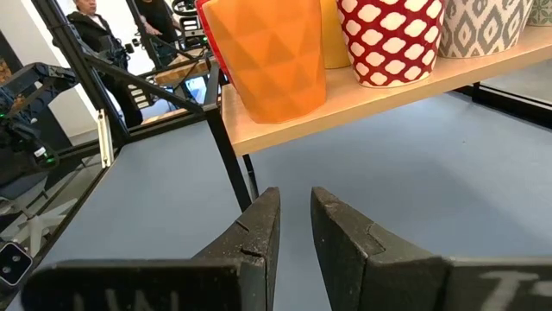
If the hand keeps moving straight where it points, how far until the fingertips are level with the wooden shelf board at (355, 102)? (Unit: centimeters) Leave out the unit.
12.8
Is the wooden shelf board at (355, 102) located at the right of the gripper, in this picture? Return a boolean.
true
